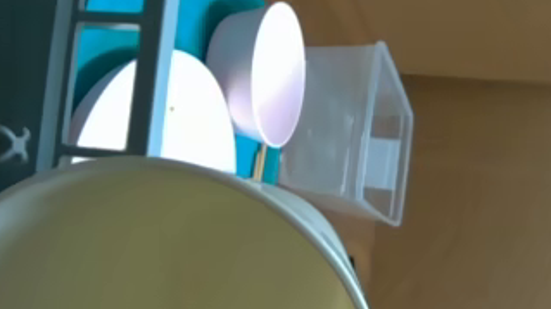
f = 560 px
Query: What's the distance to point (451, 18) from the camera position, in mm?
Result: 874 mm.
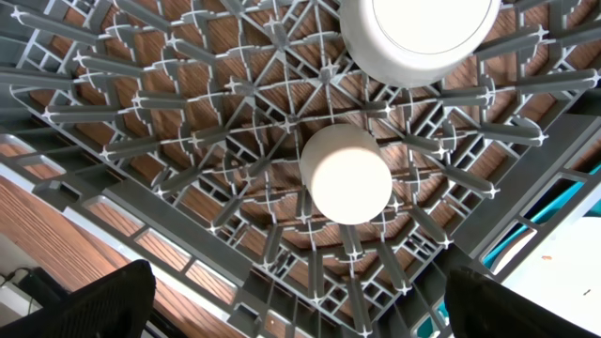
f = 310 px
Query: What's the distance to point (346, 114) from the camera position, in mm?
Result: 298 mm.
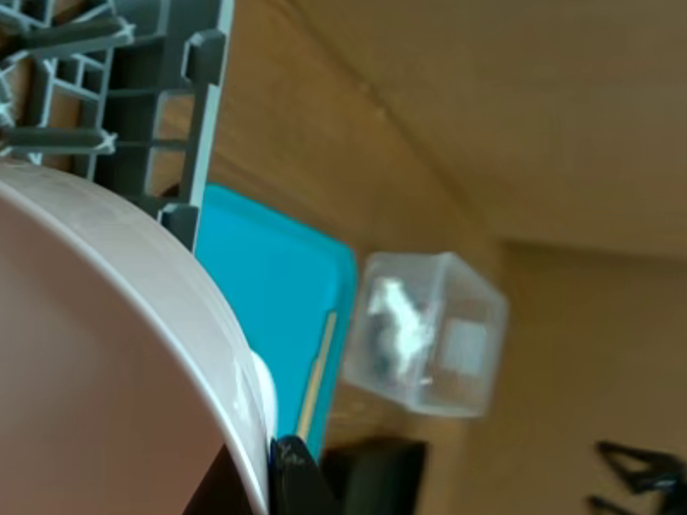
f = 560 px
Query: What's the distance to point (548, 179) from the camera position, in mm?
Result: 835 mm.
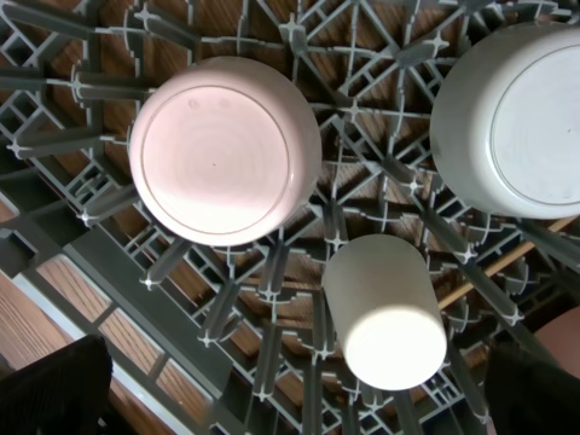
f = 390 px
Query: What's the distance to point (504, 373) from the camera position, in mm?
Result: 86 mm.
